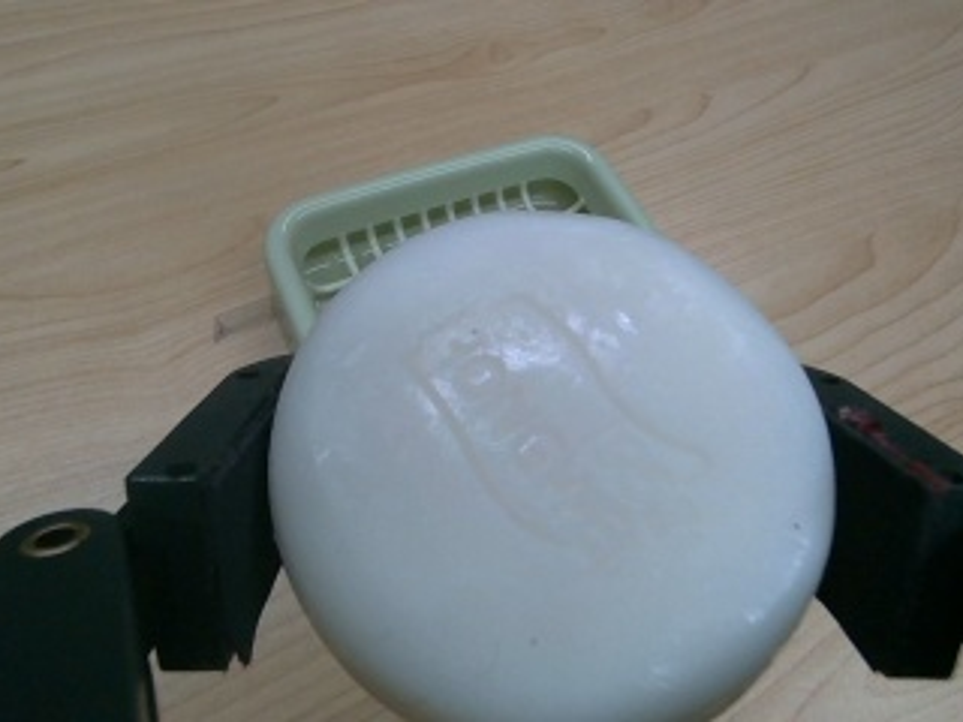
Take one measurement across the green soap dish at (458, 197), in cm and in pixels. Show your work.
Real size: about 12.2 cm
Edges: (270, 282), (613, 168)
Size in pixels = sqrt((613 - 270)^2 + (282 - 168)^2) = 361 px
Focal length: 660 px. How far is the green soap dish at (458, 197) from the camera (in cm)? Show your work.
Distance = focal length * real size / size in pixels = 660 * 12.2 / 361 = 22.3 cm
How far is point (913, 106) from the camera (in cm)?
31.6
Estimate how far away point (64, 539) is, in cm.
6.6
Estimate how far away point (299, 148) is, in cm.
26.0
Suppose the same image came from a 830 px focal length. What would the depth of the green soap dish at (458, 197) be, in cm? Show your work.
Distance = focal length * real size / size in pixels = 830 * 12.2 / 361 = 28.0 cm
